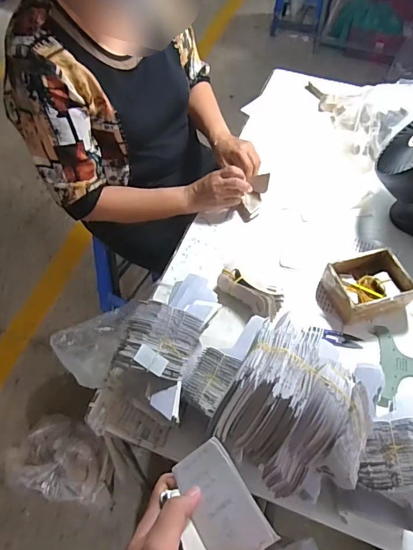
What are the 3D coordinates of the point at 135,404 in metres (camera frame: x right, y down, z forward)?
(-0.105, 0.192, 0.625)

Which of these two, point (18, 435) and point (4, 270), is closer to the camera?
point (18, 435)

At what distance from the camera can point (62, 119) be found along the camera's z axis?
0.738m

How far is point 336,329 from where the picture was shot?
2.431 feet

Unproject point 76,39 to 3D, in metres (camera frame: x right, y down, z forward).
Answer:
(-0.217, -0.392, 0.715)

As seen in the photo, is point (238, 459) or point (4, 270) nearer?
point (238, 459)

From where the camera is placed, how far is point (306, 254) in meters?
0.842

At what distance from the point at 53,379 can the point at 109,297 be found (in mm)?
434

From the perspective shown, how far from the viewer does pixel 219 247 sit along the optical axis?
836mm

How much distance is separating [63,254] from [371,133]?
1.303 m

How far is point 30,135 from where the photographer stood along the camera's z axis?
765 mm

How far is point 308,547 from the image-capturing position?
0.427 m

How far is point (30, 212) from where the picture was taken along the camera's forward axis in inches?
81.04

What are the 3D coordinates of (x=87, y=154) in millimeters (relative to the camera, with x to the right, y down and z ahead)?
(-221, -224, 795)

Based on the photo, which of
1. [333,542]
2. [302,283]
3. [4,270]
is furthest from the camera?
[4,270]

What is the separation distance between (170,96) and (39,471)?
1.078m

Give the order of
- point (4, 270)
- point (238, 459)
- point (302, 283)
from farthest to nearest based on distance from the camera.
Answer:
point (4, 270), point (302, 283), point (238, 459)

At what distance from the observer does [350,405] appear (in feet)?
1.379

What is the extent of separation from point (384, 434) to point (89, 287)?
1.426 metres

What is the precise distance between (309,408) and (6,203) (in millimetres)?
2034

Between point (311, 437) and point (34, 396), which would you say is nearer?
point (311, 437)

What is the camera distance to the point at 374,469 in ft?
1.605

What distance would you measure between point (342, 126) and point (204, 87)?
345 mm
